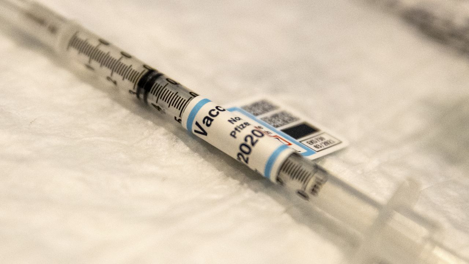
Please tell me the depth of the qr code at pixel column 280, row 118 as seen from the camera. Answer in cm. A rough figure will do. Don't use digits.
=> fourteen centimetres
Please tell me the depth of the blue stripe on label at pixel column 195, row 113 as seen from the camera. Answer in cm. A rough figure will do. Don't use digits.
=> thirteen centimetres
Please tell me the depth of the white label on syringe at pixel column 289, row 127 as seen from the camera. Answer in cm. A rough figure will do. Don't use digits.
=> fourteen centimetres
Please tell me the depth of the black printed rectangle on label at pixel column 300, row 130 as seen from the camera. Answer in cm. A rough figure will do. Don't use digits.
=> fourteen centimetres
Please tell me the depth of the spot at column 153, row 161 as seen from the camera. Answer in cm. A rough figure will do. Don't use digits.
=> twelve centimetres
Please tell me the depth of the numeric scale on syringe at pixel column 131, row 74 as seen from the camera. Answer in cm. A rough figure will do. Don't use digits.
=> thirteen centimetres
